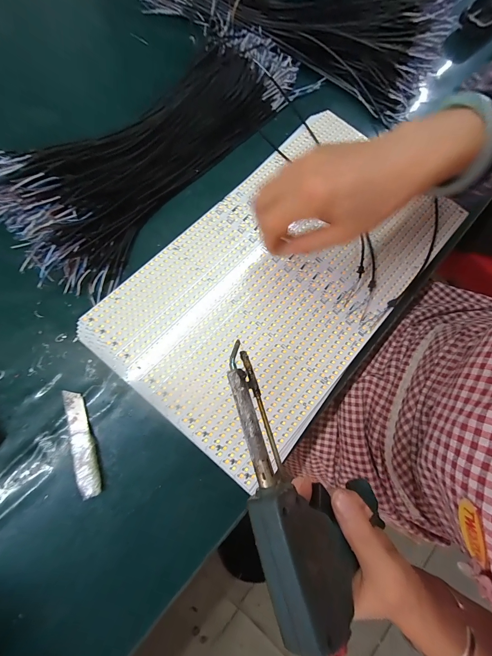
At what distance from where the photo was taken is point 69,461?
264mm

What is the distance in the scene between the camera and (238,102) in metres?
0.38

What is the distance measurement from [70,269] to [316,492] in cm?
34.0

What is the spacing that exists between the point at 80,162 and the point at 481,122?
0.36 meters

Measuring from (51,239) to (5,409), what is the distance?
183 millimetres

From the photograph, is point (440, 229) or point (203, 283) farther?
point (440, 229)

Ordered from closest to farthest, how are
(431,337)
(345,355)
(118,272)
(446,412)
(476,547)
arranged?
(476,547) → (446,412) → (345,355) → (118,272) → (431,337)

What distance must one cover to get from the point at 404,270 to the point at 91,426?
387 mm

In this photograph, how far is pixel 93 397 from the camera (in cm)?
28.4

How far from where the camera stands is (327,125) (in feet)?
1.20

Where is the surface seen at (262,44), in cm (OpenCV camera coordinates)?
(2.5, -42.9, 40.7)

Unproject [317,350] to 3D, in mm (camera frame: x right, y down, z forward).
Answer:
(76, 24, 285)

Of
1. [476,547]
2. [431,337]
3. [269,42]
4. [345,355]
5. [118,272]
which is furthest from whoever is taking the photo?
[269,42]

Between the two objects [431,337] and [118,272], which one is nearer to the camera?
[118,272]

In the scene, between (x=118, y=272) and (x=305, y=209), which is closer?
(x=305, y=209)

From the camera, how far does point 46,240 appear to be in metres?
0.28

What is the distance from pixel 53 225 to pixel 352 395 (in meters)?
0.41

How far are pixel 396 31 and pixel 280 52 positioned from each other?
16.7 centimetres

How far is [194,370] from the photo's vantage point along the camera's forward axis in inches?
10.58

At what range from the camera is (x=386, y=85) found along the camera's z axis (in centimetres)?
41.8

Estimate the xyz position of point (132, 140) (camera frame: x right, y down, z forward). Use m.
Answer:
(-0.137, -0.227, 0.325)

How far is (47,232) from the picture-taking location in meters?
0.28

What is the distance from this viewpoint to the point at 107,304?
280mm
